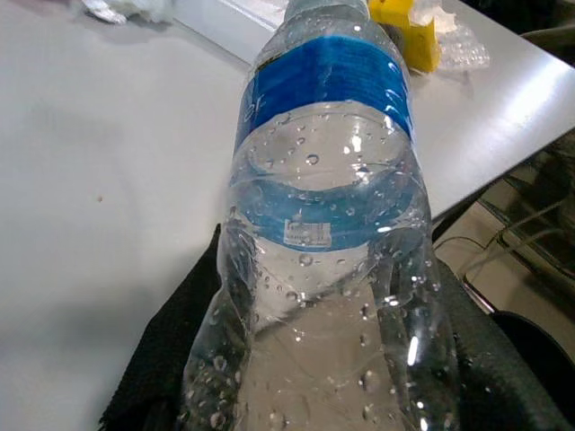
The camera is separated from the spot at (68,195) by 159 millimeters.
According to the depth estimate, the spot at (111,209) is 161 millimeters from the camera.
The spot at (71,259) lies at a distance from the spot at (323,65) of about 121 millimeters.
